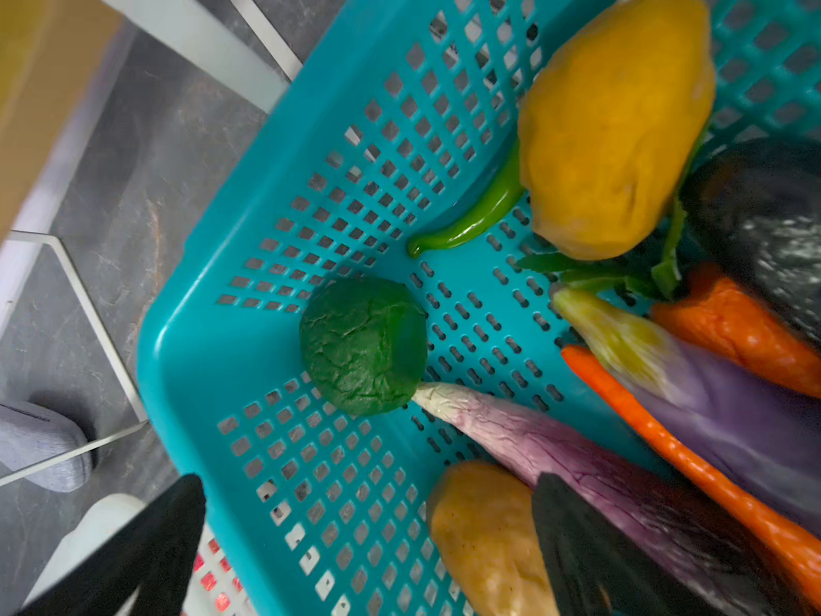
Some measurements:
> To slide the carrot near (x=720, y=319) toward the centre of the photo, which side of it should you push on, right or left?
right
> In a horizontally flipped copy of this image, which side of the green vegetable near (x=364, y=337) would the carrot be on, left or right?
left
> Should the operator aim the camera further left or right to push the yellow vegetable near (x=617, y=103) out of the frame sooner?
left
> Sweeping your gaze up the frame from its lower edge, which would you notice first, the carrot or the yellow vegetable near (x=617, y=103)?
the carrot
